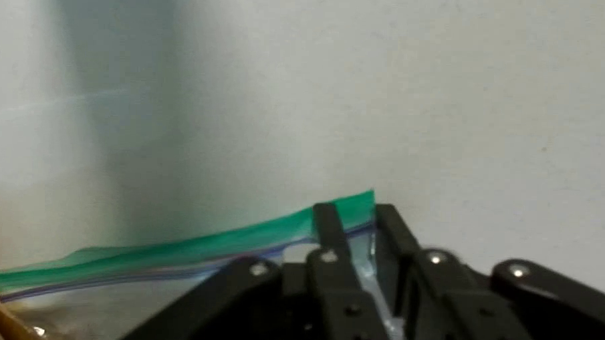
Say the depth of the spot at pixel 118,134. 198 mm
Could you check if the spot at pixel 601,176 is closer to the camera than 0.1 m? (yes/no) no
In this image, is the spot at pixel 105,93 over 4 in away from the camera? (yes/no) yes
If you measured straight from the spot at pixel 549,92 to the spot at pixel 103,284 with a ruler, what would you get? 189 mm
